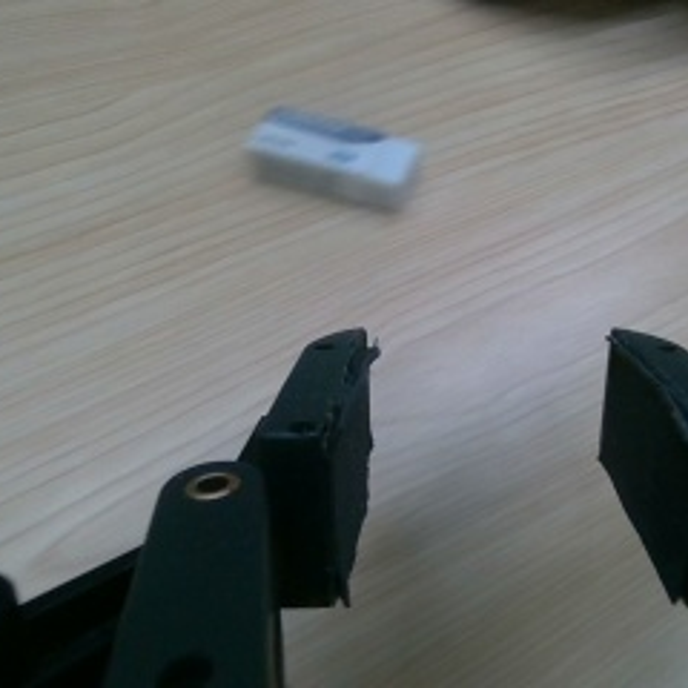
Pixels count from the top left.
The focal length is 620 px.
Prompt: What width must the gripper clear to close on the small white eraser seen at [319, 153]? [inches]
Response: 0.8

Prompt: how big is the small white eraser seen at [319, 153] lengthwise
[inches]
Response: 1.7

